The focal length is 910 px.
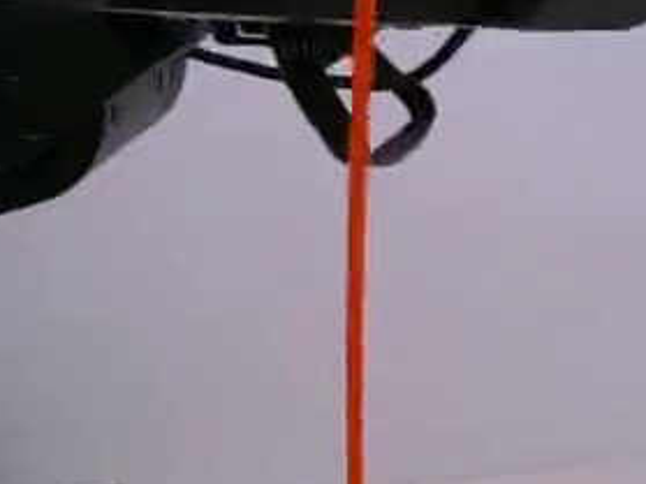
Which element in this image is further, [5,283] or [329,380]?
[329,380]

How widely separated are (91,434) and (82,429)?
10 mm

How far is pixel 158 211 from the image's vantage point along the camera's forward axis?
82.8 cm

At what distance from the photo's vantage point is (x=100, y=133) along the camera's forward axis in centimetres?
22.6

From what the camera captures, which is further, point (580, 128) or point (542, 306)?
point (542, 306)

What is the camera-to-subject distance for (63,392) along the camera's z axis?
88.2cm

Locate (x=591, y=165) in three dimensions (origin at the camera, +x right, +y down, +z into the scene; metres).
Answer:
(0.247, -0.069, 0.842)

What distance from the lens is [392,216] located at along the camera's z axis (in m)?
0.845

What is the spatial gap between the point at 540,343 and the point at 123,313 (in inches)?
16.05

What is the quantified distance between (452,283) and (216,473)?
1.019 ft

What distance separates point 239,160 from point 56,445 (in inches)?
13.63

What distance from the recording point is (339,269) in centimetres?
85.7

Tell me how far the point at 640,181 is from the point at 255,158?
1.170 feet

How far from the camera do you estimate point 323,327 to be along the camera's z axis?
876 mm

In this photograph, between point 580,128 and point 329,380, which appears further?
point 329,380

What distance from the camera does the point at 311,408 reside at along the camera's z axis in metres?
0.903

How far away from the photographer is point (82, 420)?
89.4 centimetres

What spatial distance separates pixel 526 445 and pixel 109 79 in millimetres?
805

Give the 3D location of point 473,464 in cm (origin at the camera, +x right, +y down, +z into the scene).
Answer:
(15.9, 23.5, 93.7)

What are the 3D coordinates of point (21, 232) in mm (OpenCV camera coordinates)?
(-267, -6, 824)

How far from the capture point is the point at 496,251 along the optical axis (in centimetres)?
86.3
